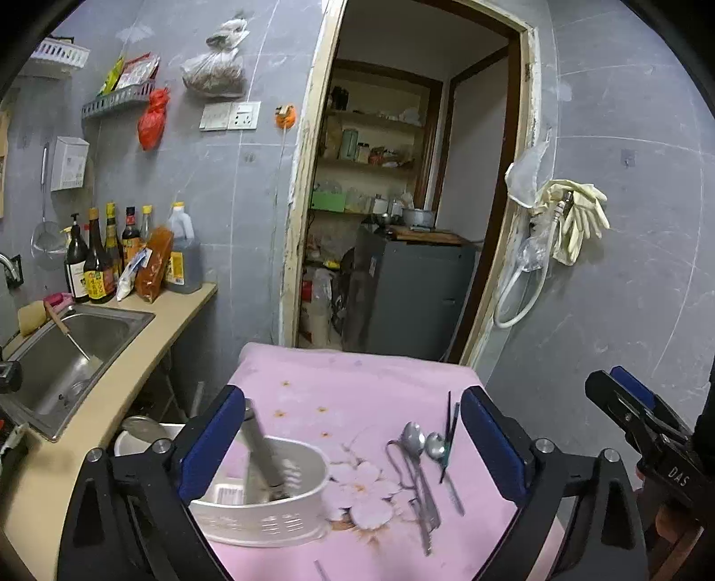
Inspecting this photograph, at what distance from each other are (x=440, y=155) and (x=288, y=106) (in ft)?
4.784

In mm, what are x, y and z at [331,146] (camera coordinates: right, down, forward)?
(-155, -1167, 1689)

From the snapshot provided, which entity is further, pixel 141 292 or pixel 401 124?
pixel 401 124

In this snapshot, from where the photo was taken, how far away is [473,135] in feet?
3.989

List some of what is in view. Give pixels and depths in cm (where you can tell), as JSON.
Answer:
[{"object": "white slotted utensil holder", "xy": [268, 514], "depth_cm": 15.7}, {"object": "pink flowered cloth", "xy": [358, 393], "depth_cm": 44.0}, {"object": "open doorway", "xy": [402, 201], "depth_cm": 179.8}, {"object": "steel sink", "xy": [46, 365]}, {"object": "metal utensil", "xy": [264, 452], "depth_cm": 19.5}, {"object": "wire utensil", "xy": [400, 465]}]

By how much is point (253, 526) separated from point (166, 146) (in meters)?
0.884

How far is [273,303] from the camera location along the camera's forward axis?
80.7 cm

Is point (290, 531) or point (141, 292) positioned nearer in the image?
point (290, 531)

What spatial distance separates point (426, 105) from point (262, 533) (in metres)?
2.313

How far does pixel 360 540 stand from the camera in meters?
0.221

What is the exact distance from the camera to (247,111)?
21.55 inches

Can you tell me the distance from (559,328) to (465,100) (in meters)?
1.505

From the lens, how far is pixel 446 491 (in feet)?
0.946

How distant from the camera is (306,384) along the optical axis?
0.435m

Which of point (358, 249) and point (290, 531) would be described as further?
point (358, 249)

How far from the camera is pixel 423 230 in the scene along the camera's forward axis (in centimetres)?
126.4

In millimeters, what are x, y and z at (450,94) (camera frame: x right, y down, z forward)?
(690, -1532, 1404)

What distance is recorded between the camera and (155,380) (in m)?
0.724
